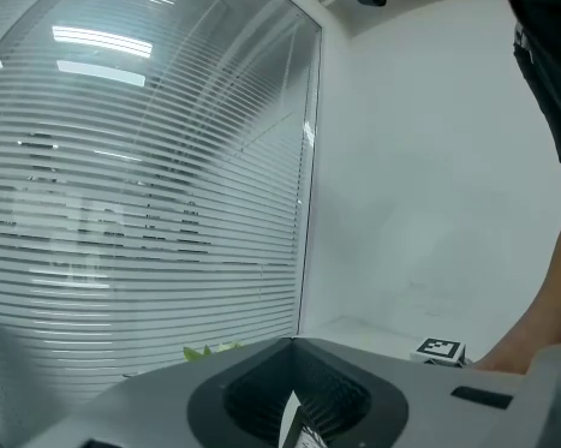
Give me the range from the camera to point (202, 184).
0.453 m
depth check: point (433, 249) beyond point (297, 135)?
nope
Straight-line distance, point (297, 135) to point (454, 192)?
0.609 m
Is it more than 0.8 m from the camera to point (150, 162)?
nope
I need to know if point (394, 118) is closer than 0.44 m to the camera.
nope
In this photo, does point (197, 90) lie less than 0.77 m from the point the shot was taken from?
yep
